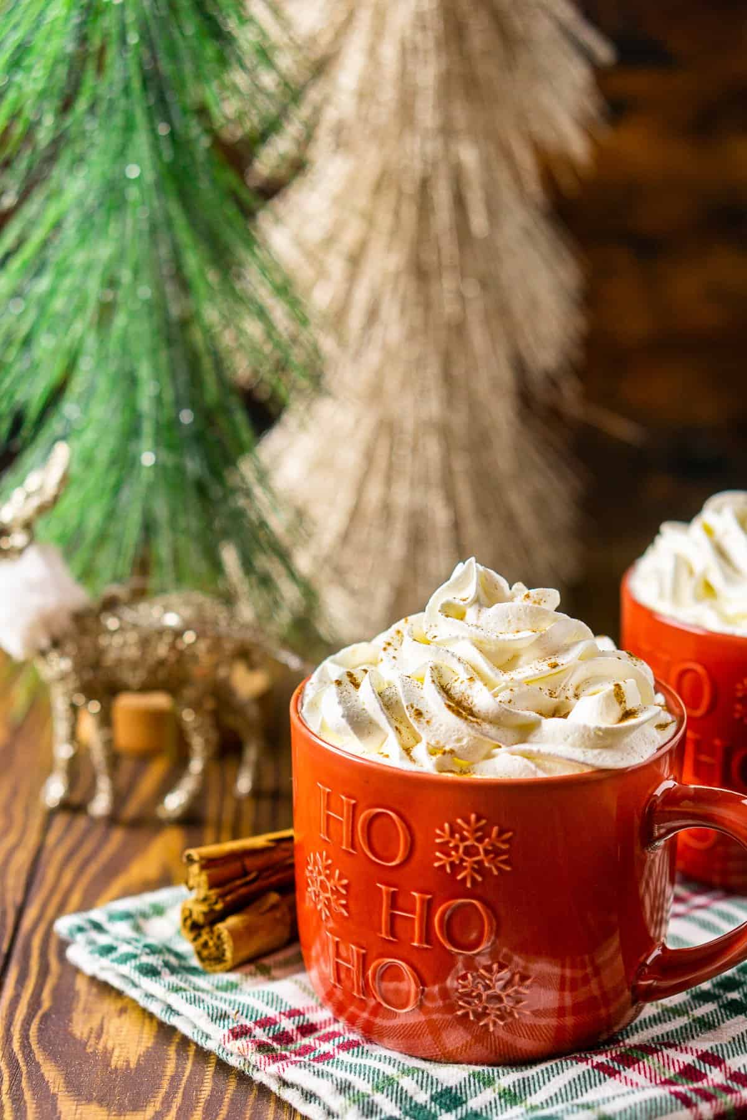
Operator: How much jaw opening does the embossed snowflake at <472, 849> require?
Robot: ~18 mm
Operator: How much jaw opening does the embossed 'ho ho ho' text at <400, 901> require?
Robot: ~46 mm
Operator: the depth at the embossed snowflake at <472, 849>?
Robot: ~436 mm
Operator: How long is the whipped cream swirl at <490, 687>, as best you can tell?
Robot: ~87 mm
Operator: Guess how far the embossed 'ho ho ho' text at <400, 901> is from the lens.
Robot: ~446 mm
